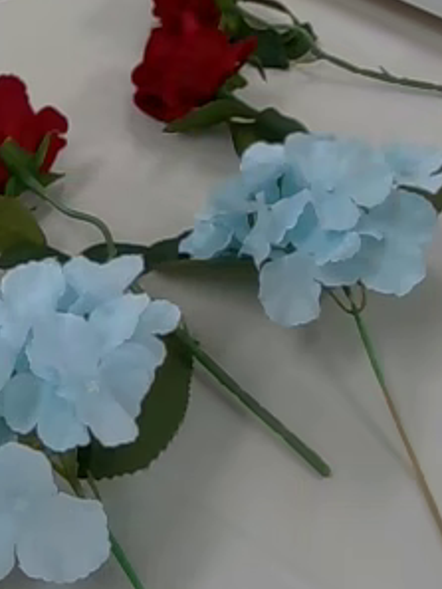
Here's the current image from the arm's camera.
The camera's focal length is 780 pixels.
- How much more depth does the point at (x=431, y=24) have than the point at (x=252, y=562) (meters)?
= 0.310
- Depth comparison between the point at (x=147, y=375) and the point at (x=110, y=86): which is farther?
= point at (x=110, y=86)
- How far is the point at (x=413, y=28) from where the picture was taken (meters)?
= 0.698
